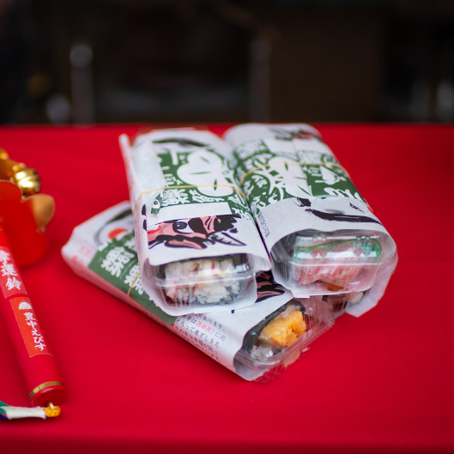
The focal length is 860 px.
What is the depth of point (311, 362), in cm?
55.7
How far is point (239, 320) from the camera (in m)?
0.541
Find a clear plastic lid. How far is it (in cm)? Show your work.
Pixel: (329, 260)
Edge pixels: (273, 263), (385, 256)
Span in the image = sqrt((385 - 273)^2 + (263 - 256)^2) = 112 px
Physical span: about 7.2 cm
Depth = focal length * physical span / span in the image = 860 * 7.2 / 112 = 55.3 cm
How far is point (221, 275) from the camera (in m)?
0.543
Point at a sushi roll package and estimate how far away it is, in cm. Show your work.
Pixel: (208, 333)
Edge pixels: (69, 240), (301, 351)
Span in the image = sqrt((301 - 69)^2 + (351 - 240)^2) = 257 px
Physical span: about 16.6 cm
Depth = focal length * physical span / span in the image = 860 * 16.6 / 257 = 55.5 cm
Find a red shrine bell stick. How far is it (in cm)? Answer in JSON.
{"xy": [19, 317], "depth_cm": 55.7}
